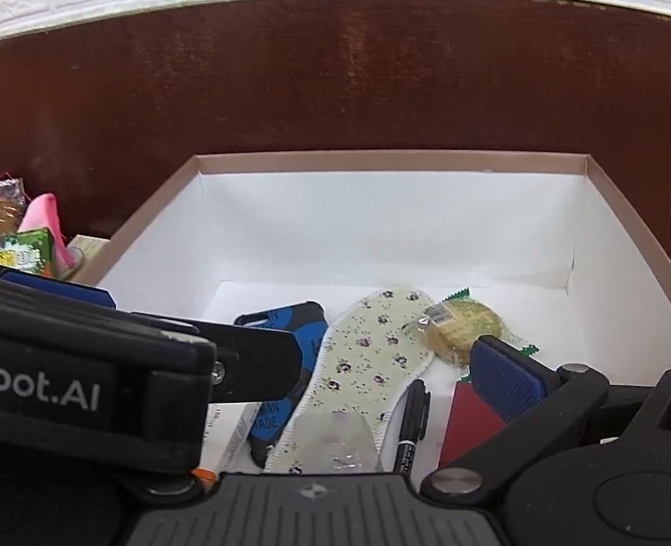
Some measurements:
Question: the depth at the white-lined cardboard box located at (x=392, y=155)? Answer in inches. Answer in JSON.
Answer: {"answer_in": 13.5}

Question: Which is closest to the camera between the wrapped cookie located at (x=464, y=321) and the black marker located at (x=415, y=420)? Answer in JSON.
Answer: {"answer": "black marker"}

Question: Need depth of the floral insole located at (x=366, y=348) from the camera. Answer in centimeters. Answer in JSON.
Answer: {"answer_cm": 33.7}

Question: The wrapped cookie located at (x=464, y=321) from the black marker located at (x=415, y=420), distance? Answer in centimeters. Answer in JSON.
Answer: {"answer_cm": 8.4}

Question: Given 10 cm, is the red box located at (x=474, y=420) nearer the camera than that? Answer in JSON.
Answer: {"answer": false}

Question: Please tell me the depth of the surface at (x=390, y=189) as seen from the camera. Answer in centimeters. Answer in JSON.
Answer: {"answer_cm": 35.6}

